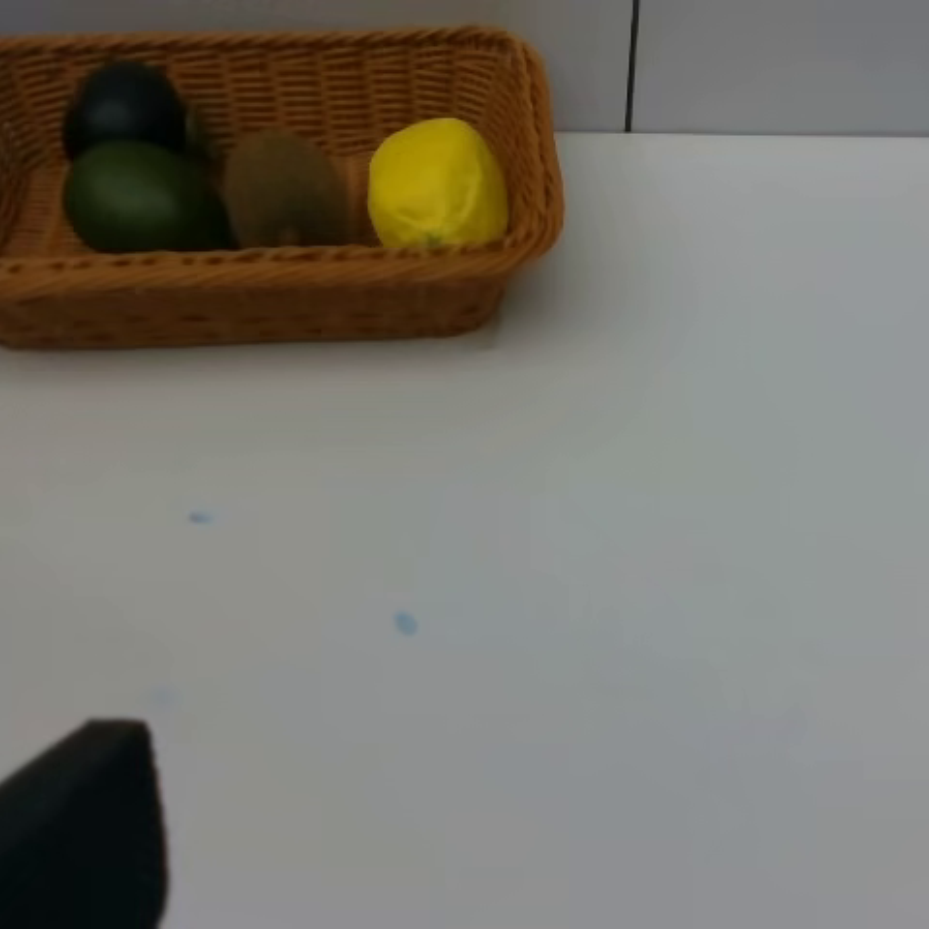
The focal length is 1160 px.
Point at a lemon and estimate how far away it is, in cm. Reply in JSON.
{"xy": [438, 179], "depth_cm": 46.4}
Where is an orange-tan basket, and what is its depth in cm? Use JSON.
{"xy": [29, 285], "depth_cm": 41.9}
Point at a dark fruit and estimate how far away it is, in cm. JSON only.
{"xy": [128, 101], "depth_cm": 49.8}
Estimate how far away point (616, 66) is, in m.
0.57
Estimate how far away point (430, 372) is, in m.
0.48
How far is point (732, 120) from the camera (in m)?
0.60
